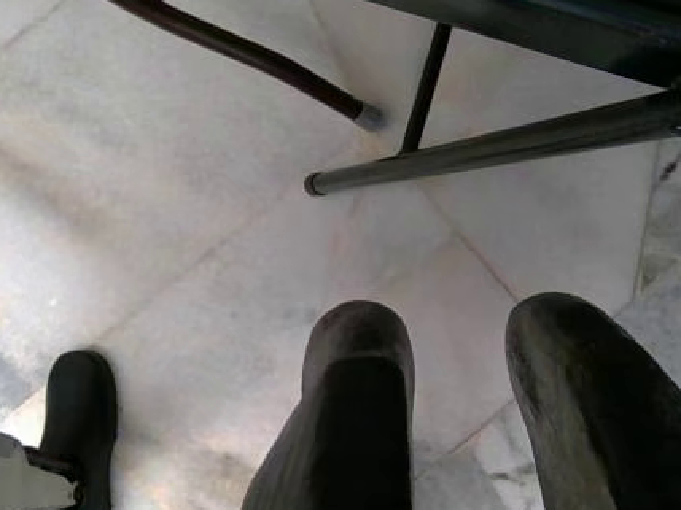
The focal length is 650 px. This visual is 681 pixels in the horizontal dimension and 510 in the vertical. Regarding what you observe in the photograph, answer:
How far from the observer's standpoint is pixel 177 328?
67.9 cm

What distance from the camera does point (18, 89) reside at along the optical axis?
28.59 inches

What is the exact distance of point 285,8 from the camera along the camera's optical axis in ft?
2.309

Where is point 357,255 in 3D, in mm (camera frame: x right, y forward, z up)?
(18, 670, -1)

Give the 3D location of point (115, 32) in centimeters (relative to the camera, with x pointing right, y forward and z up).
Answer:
(-24.2, 72.1, 23.9)

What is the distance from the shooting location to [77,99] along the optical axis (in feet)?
2.354

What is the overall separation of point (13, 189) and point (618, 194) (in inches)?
25.25

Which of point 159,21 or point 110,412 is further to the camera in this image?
point 110,412

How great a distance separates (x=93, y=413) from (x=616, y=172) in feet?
1.933

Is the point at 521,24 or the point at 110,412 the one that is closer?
the point at 521,24

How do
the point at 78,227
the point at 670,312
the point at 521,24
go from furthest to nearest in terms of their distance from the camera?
the point at 78,227 > the point at 670,312 > the point at 521,24

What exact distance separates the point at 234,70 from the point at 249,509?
67.2 cm

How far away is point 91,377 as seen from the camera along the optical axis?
26.14 inches

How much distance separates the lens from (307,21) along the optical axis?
70.0 cm

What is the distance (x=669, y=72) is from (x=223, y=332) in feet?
1.639

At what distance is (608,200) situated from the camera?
65.3 cm

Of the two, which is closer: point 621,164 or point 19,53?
point 621,164

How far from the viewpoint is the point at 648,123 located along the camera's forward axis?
300mm

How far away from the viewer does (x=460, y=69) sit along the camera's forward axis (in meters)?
0.678

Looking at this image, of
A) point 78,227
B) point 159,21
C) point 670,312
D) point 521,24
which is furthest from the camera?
point 78,227

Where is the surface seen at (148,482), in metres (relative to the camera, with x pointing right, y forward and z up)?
(-0.199, 0.663, -0.237)

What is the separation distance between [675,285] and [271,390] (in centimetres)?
43.1

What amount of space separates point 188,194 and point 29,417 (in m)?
0.288
